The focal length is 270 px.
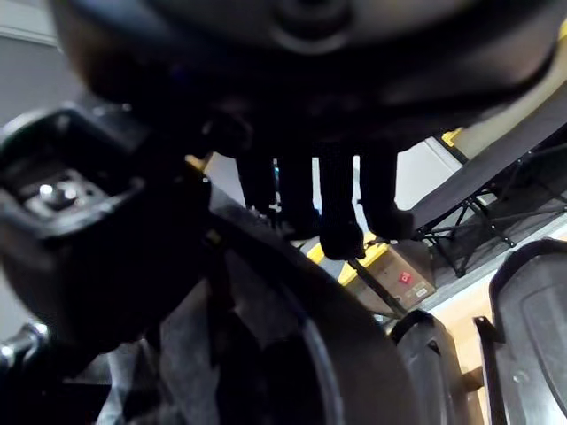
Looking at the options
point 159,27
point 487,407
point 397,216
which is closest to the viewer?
point 159,27

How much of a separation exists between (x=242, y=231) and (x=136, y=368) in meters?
0.104

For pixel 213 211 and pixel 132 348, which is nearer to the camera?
pixel 213 211

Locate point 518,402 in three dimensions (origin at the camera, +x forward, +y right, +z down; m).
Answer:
(0.241, 0.210, 0.169)

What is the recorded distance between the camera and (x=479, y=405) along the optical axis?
28.6 centimetres

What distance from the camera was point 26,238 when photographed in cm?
4.5

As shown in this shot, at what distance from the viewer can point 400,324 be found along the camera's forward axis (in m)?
0.505

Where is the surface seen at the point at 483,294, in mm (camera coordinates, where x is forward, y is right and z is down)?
(437, 315, 125)

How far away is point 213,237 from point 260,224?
0.017 metres

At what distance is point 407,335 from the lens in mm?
464

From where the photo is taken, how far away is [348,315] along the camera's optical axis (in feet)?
0.264

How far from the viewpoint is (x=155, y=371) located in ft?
0.421

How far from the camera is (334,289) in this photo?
0.085m

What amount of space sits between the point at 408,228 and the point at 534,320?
295 millimetres

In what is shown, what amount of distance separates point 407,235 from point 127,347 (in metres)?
0.148

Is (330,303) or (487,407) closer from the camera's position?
(330,303)

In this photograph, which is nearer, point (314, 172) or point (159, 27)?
point (159, 27)

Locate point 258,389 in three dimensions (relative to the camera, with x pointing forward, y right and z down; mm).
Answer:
(96, -11, 62)

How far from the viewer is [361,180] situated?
10.3 centimetres

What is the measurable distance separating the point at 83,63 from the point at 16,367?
0.357 feet

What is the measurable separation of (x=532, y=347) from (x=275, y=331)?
1.053ft

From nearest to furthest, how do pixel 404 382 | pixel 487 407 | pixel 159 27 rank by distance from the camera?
pixel 159 27 < pixel 404 382 < pixel 487 407

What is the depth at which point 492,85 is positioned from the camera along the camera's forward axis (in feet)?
0.170
